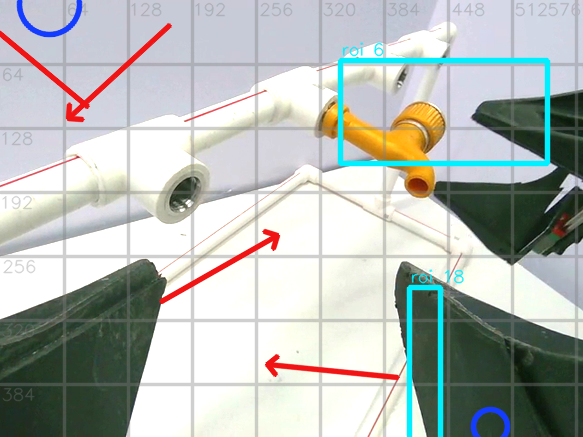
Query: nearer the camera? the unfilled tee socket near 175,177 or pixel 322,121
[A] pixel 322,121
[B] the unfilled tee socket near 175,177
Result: B
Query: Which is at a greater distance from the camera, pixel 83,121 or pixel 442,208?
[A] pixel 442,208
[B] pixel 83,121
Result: A
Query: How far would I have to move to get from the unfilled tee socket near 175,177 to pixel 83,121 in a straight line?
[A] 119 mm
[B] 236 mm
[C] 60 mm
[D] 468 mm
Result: D
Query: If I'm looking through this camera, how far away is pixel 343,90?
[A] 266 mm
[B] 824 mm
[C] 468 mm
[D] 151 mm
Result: B
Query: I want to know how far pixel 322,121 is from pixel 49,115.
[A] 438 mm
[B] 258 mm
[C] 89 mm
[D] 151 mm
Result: A
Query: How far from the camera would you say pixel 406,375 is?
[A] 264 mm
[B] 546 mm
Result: B
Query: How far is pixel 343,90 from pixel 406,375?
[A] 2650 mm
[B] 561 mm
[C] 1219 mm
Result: B
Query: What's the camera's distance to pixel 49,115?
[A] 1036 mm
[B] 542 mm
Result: B
